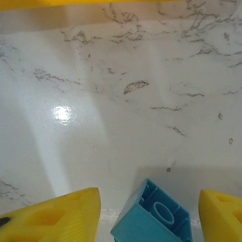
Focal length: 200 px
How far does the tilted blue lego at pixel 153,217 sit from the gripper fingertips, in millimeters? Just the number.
11
